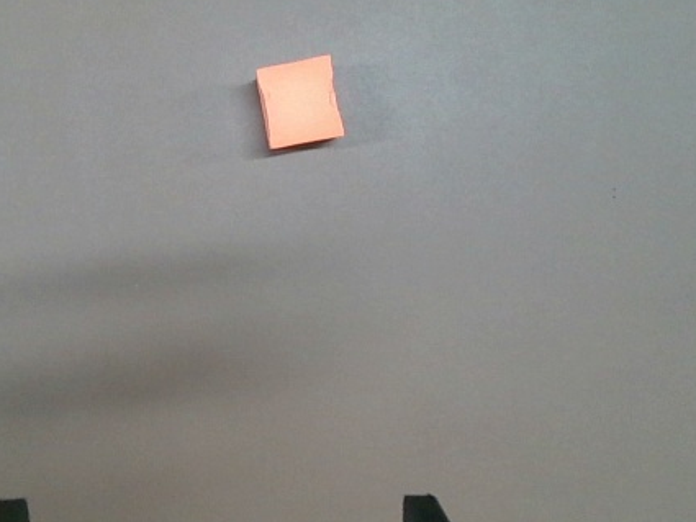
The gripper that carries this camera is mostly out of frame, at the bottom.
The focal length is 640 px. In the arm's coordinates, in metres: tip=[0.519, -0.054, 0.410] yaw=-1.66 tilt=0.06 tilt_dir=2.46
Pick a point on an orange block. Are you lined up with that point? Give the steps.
Orange block: at (297, 92)
Spot straight below the gripper: (257, 266)
Gap right in the image: about 0.035 m
Gap up in the image: about 0.148 m
Image right, in the arm's axes = (cos(yaw), sin(yaw)) = (cos(-1.66), sin(-1.66)) = (-0.089, -0.996)
Image up, in the arm's axes = (-sin(yaw), cos(yaw)) = (0.996, -0.089)
Move = gap right * image right + gap up * image up = 0.035 * (-0.089, -0.996) + 0.148 * (0.996, -0.089) = (0.144, -0.048) m
New position = tip + move = (0.519, -0.054) + (0.144, -0.048) = (0.663, -0.102) m
Distance to move = sqrt(0.144^2 + (-0.048)^2) = 0.152 m
Lined up (within 0.02 m)? 0.152 >= 0.02, so no
